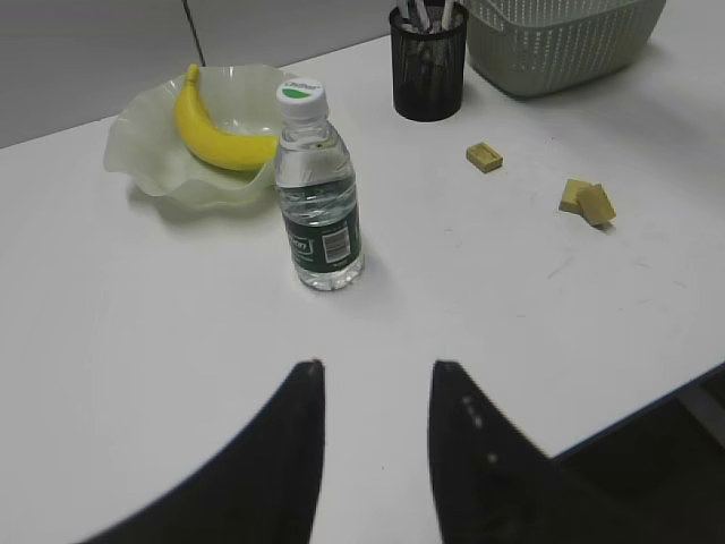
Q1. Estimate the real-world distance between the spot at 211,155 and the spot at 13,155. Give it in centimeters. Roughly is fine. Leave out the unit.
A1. 25

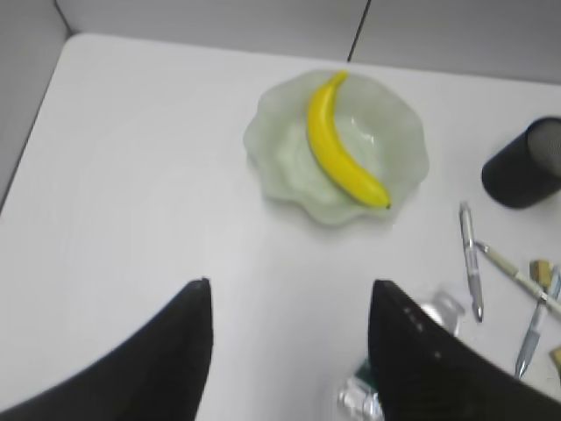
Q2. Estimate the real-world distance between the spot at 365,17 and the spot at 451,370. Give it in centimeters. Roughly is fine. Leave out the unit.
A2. 54

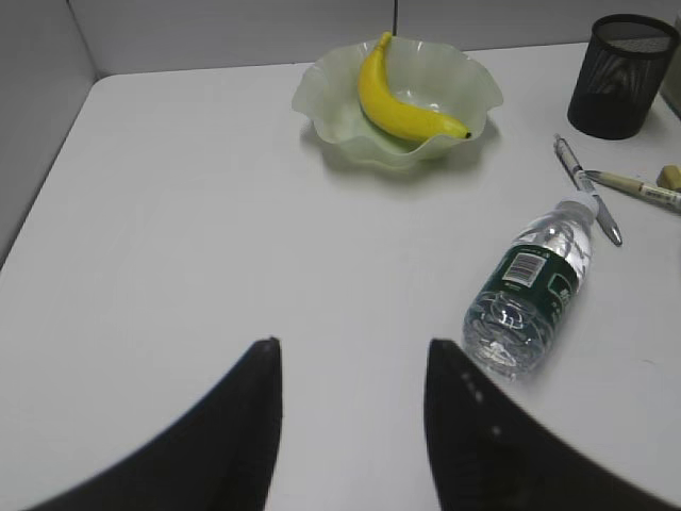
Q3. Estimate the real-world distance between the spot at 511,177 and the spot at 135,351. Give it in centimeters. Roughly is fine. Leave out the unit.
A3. 38

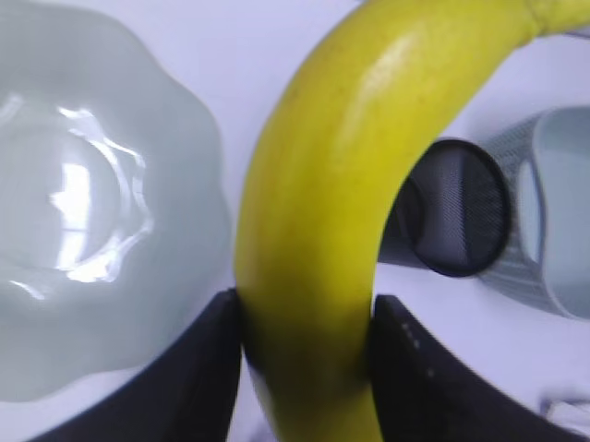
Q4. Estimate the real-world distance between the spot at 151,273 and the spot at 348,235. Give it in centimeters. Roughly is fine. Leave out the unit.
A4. 24

